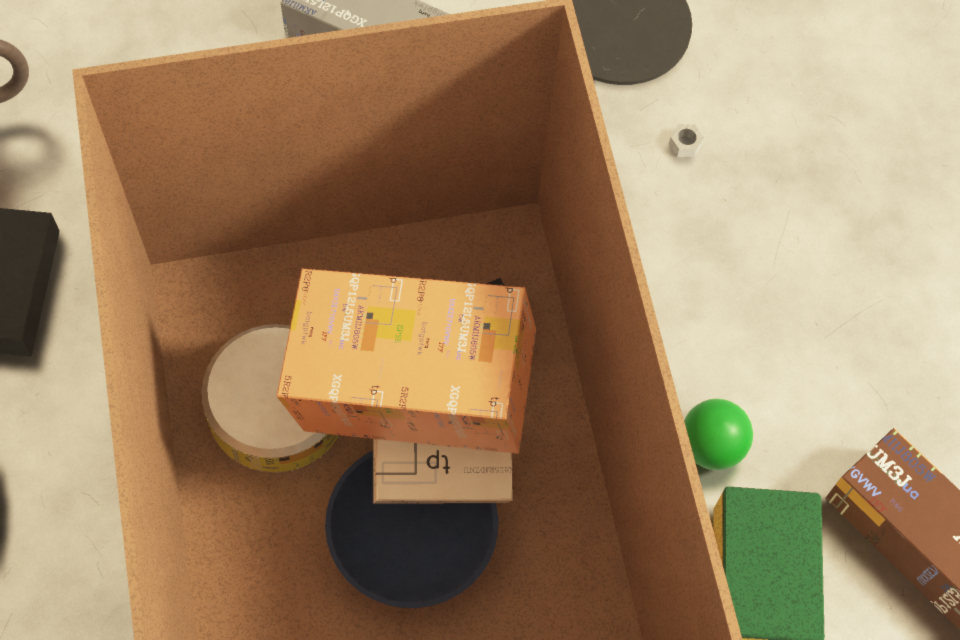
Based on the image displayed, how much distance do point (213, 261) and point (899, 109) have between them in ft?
1.54

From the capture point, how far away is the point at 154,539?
77.0 centimetres

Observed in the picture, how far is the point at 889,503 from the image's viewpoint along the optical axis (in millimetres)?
899

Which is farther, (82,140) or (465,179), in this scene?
(465,179)

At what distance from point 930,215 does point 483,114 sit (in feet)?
1.06

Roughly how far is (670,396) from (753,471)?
23.9cm

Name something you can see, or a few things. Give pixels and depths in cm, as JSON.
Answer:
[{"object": "box", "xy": [409, 360], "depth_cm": 81.3}, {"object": "sponge", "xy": [772, 561], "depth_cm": 88.6}]

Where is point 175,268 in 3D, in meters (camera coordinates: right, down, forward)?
(-0.193, -0.033, 0.989)

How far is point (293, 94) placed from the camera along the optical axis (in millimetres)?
845

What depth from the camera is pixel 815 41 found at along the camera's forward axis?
1079mm

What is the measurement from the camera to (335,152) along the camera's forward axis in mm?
909

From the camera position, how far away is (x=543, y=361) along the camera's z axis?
3.186 feet

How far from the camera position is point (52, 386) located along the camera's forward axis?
0.96 metres

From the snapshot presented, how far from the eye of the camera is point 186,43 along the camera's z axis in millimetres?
1062

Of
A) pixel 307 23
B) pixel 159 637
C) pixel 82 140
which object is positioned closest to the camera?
pixel 159 637

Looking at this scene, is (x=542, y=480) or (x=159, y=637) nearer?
(x=159, y=637)

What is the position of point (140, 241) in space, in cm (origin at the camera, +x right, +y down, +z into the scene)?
(-20.6, -4.8, 94.9)

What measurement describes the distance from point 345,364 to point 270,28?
0.34 meters
